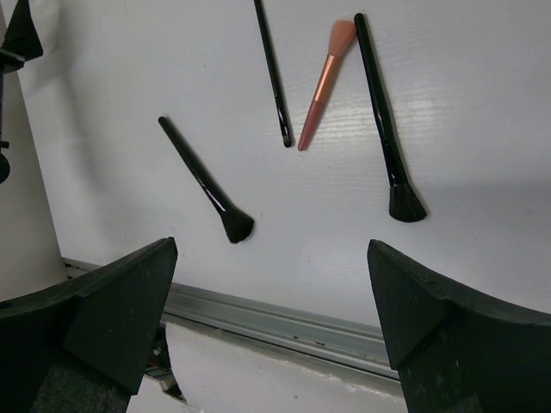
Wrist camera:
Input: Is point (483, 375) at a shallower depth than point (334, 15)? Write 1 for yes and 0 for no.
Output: 1
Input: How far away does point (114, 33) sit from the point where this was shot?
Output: 45.3 centimetres.
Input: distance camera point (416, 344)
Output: 9.5 centimetres.
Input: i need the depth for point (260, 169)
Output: 36.2 centimetres.
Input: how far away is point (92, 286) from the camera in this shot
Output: 9.0 centimetres.
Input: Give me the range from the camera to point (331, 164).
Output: 31.5 centimetres.
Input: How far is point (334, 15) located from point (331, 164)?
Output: 12.8 centimetres.
